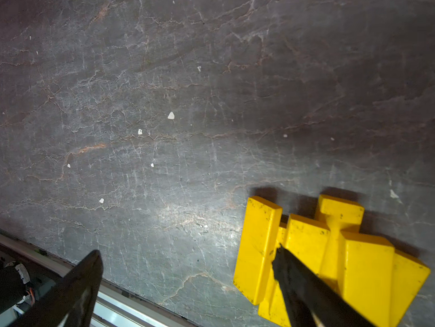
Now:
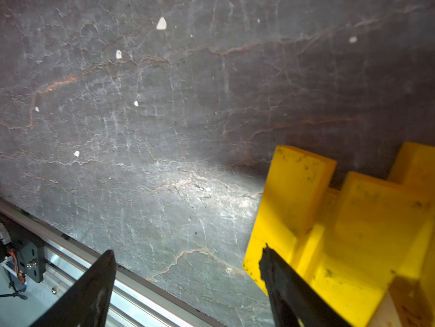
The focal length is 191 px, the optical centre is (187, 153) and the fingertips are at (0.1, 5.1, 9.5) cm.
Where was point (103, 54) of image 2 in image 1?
[128, 130]
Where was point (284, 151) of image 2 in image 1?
[253, 201]
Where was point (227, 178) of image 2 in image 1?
[218, 218]
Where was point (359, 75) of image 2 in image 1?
[291, 155]
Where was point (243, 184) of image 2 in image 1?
[230, 222]
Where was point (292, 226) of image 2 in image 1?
[261, 250]
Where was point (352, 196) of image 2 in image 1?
[291, 229]
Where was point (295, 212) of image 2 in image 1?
[262, 240]
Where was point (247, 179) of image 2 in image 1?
[232, 218]
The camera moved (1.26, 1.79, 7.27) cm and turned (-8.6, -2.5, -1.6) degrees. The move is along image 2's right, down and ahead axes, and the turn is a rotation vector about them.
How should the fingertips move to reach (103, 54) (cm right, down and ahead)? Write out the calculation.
Same point in image 1: (128, 130)
Lens distortion: small, but non-square pixels can throw off triangulation
Depth by eye: about 18.1 cm
Right of the camera: about -7.9 cm
Down from the camera: about -8.8 cm
From the fingertips = (right, down, depth) - fingertips = (-7.9, -8.8, 18.1) - (0.1, 5.1, 9.5) = (-8.0, -13.9, 8.6) cm
Is that point where the fingertips would close? no
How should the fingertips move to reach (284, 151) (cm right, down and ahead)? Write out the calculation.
Same point in image 1: (253, 201)
Lens distortion: small
Without the rotation = (253, 201) rotated by (8.6, 2.5, 1.6) degrees = (260, 174)
Disparity in x = 260 - 284 = -24 px
Pixels from centre = 260 - 187 = 73 px
Depth = (focal length * move right - pixels from centre * move ahead) / disparity = (191 * 1.26 - 73 * 7.27) / (-24) = (240.66 - 530.71) / (-24) = -290.05 / (-24) = 12.1 cm
Right of the camera = (x - centre x) * depth / focal length = (284 - 187) * 12.1 / 191 = 6.1 cm
Down from the camera = (y - centre y) * depth / focal length = (151 - 153) * 12.1 / 191 = -0.1 cm
From the fingertips = (right, down, depth) - fingertips = (6.1, -0.1, 12.1) - (0.1, 5.1, 9.5) = (6.0, -5.2, 2.6) cm
Is that point where the fingertips would close? no
